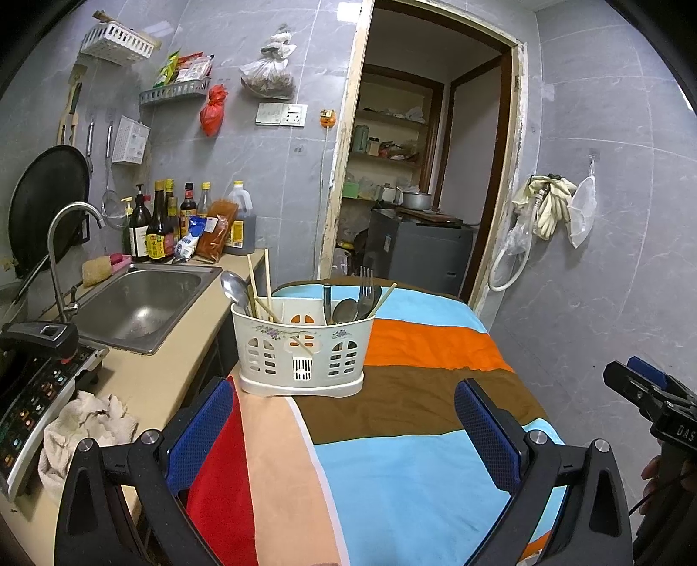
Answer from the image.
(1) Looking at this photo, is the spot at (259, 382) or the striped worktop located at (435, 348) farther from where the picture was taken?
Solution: the striped worktop located at (435, 348)
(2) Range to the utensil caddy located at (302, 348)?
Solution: 0.328 meters
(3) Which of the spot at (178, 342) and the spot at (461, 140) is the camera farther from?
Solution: the spot at (461, 140)
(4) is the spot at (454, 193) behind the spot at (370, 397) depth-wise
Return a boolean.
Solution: true
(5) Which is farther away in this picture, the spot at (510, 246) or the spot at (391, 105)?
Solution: the spot at (391, 105)
